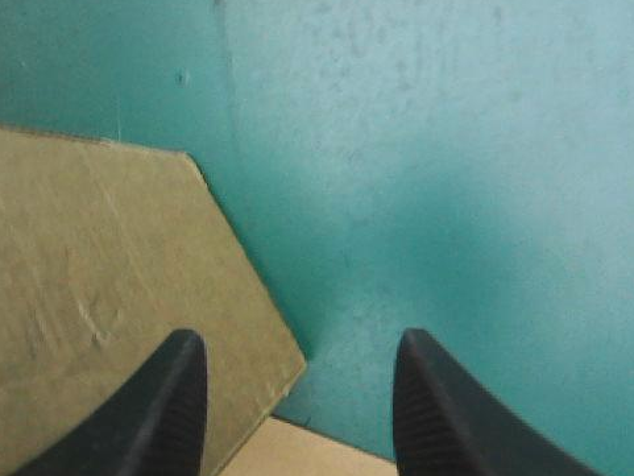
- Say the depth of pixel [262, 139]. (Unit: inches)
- 10.3 inches
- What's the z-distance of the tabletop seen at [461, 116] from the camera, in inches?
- 9.7 inches
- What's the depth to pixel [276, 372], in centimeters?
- 24.0 centimeters
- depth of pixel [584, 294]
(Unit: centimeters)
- 24.4 centimeters
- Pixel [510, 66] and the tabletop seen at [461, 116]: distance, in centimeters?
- 2.5 centimeters
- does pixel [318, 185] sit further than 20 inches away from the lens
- No
